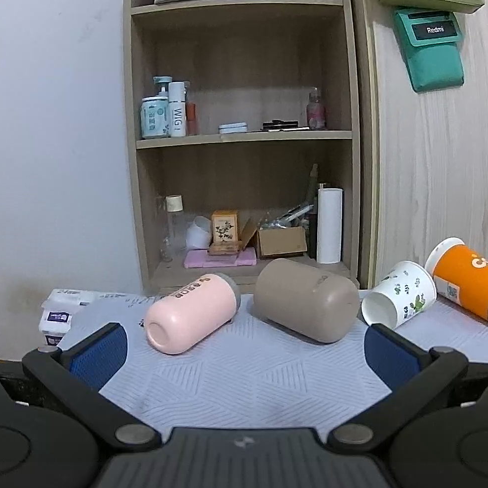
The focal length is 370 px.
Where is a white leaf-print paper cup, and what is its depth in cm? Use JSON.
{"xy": [400, 292], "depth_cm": 39.5}
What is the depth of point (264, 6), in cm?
68.6
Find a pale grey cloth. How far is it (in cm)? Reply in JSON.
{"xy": [258, 381], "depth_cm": 33.6}
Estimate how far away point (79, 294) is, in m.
1.013
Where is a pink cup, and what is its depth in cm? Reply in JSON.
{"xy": [190, 313], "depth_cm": 38.2}
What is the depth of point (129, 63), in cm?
69.3
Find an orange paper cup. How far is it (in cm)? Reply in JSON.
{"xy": [473, 288], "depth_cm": 40.4}
